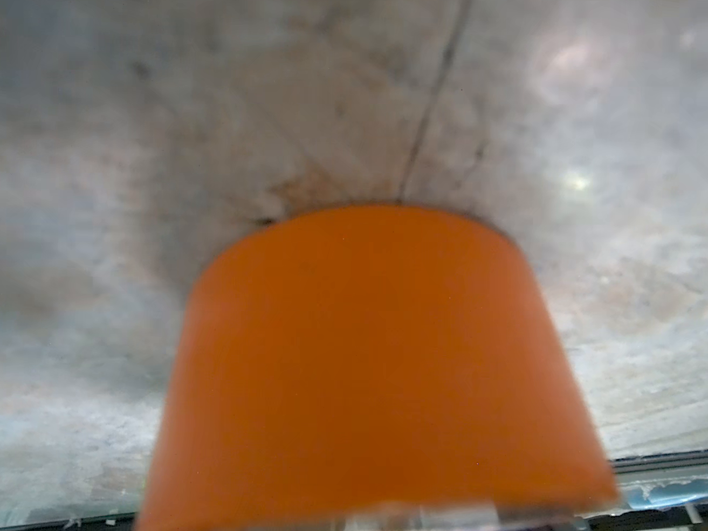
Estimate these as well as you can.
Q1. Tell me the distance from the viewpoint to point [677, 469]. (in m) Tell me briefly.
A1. It's 0.230 metres away.

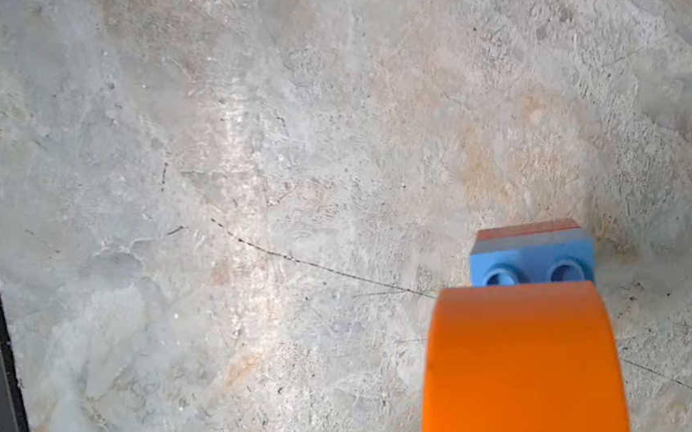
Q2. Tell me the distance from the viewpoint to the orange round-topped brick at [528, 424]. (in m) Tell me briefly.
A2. It's 0.077 metres away.

